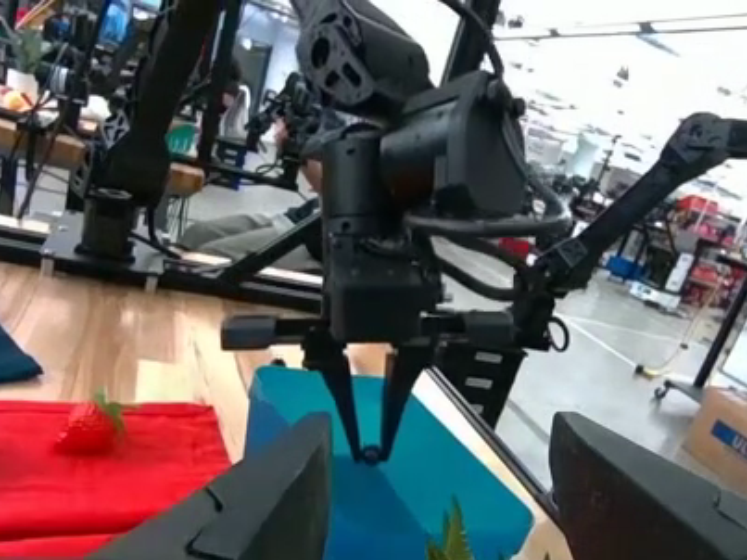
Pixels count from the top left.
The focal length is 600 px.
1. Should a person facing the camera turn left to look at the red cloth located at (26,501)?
no
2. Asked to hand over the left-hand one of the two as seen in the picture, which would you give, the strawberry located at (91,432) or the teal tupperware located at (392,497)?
the strawberry
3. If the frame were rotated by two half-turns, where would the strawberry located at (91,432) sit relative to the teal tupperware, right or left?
left
